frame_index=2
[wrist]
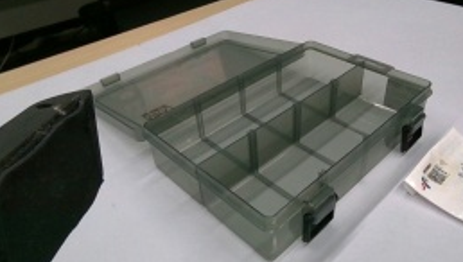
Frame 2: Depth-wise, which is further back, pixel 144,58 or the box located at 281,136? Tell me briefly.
My answer is pixel 144,58.

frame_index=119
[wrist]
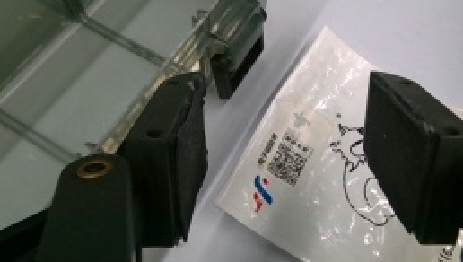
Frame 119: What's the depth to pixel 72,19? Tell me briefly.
Somewhere near 15.9 cm.

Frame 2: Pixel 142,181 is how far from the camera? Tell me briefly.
Pixel 142,181 sits about 30.2 cm away.

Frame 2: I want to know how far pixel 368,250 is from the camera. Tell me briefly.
It's about 23.7 cm away.

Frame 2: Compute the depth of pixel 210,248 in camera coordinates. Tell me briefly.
It's 24.9 cm away.

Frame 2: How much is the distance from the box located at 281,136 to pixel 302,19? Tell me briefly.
Just about 29.1 cm.

